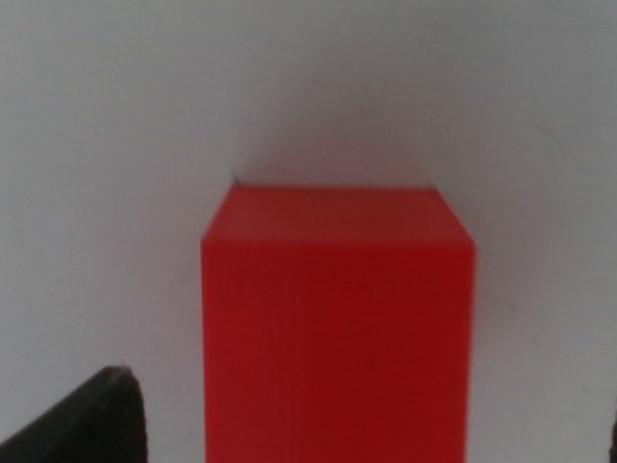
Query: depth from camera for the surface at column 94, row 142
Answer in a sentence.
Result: The surface at column 94, row 142 has a depth from the camera of 18.4 cm.
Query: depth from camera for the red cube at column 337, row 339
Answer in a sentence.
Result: The red cube at column 337, row 339 has a depth from the camera of 14.7 cm.
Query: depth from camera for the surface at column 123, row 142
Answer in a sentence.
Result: The surface at column 123, row 142 has a depth from the camera of 18.4 cm.
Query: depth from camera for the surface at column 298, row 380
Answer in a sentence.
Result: The surface at column 298, row 380 has a depth from the camera of 14.8 cm.
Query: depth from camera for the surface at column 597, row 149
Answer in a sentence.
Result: The surface at column 597, row 149 has a depth from the camera of 18.5 cm.
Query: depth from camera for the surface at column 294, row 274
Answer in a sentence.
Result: The surface at column 294, row 274 has a depth from the camera of 14.4 cm.
